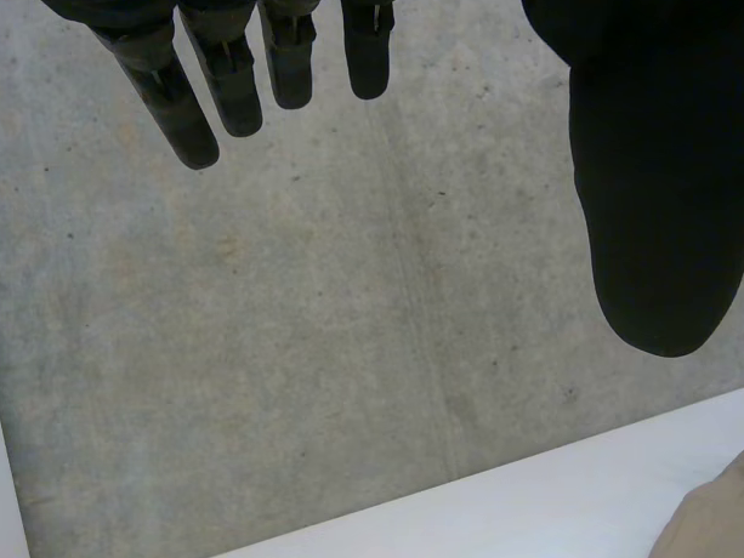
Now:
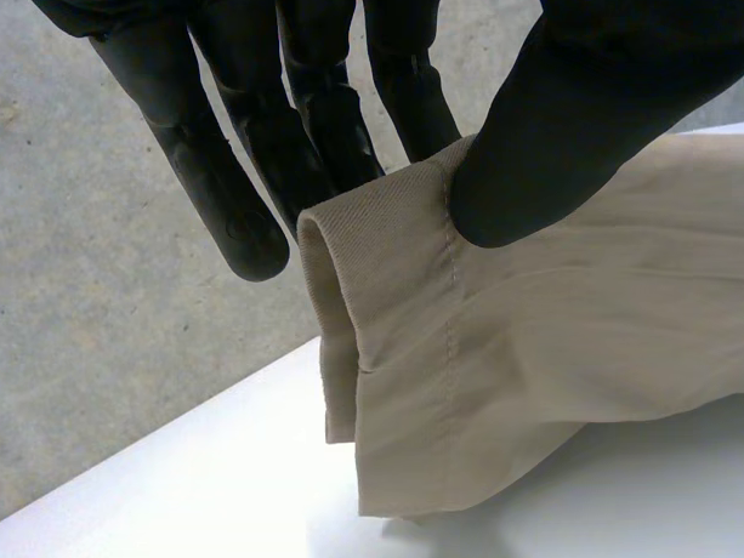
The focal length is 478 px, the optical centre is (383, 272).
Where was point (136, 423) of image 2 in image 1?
[236, 533]
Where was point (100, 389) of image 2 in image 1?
[217, 491]
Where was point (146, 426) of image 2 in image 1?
[243, 538]
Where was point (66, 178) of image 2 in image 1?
[251, 305]
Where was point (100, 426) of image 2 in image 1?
[206, 526]
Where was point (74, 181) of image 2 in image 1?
[256, 308]
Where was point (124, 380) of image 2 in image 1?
[239, 488]
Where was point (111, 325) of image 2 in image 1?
[244, 435]
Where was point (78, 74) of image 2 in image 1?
[285, 227]
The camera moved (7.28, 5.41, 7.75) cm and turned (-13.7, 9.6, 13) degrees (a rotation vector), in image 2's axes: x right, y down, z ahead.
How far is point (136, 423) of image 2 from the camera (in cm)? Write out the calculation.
Match in image 1: (236, 533)
Lens distortion: small
With the camera's turn undone = (236, 533) rotated by (13.7, -9.6, -13) degrees = (213, 443)
Parallax in x = 213 - 136 = 77 px
Pixels from centre = 213 - 383 = -170 px
Depth = (focal length · move right - pixels from centre · move ahead) / parallax = (478 · 7.28 - (-170) · 7.75) / 77 = (3479.84 - (-1317.5)) / 77 = 4797.34 / 77 = 62.3 cm
